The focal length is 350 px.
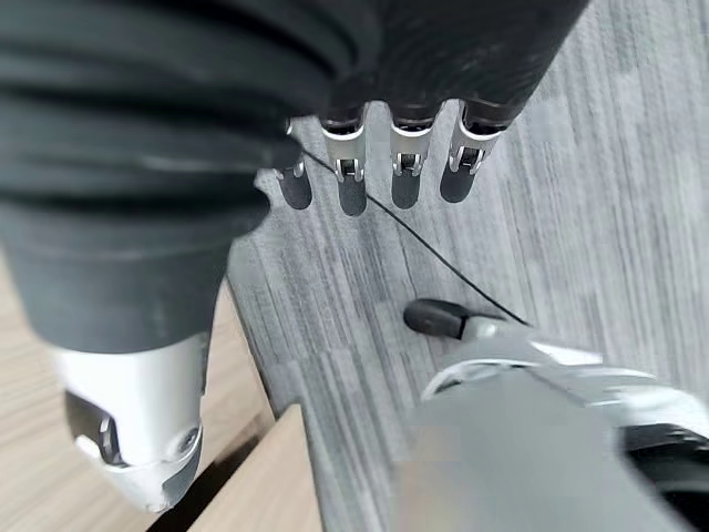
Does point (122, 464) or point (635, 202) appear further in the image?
point (635, 202)

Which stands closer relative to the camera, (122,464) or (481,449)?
(122,464)

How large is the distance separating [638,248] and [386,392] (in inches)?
19.13

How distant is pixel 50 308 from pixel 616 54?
2.395 ft

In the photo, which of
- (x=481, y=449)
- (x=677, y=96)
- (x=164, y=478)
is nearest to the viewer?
(x=164, y=478)

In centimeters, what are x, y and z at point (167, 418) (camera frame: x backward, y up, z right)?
(-7.9, -3.1, -3.8)

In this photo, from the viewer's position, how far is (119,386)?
6.6 centimetres

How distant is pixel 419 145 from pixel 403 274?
479 millimetres

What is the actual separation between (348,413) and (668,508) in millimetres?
568

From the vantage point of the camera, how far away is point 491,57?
7.5 centimetres

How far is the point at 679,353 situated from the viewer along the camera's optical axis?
1.941 ft

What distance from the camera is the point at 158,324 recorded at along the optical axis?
0.061 m

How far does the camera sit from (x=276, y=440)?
63.1 cm

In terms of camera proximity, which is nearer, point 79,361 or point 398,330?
point 79,361

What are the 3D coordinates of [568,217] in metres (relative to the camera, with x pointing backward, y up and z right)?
(-0.568, 0.105, 0.374)

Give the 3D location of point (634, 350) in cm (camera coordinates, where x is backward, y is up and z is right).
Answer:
(-59.9, -11.6, 50.8)

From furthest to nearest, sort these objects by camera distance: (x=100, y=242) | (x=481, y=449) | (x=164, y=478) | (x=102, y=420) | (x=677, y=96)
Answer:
1. (x=677, y=96)
2. (x=481, y=449)
3. (x=164, y=478)
4. (x=102, y=420)
5. (x=100, y=242)

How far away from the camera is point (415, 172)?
0.555 ft

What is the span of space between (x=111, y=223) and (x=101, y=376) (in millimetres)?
32

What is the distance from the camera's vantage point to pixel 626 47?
50.8 centimetres

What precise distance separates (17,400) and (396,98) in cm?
38.6

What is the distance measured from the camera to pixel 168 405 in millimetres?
76

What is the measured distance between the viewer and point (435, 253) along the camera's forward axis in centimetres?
60.3
